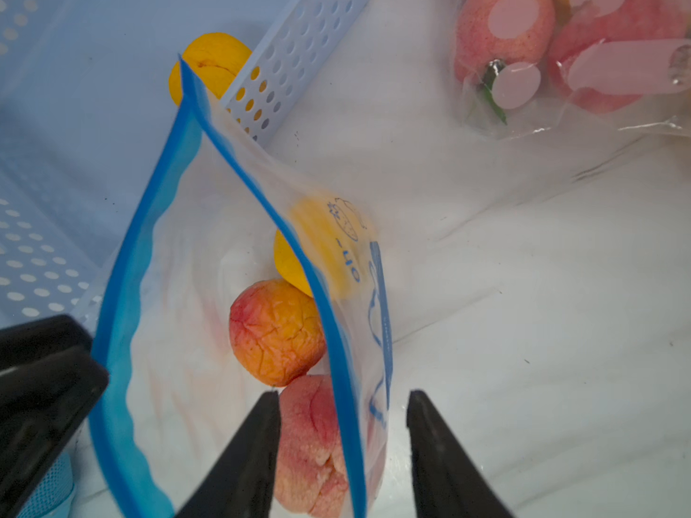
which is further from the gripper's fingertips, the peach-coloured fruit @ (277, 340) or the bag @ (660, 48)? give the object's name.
bag
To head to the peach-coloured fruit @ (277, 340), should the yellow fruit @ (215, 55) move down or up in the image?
down
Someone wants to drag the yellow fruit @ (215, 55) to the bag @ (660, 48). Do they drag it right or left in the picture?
right
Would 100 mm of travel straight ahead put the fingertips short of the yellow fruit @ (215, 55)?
Yes.
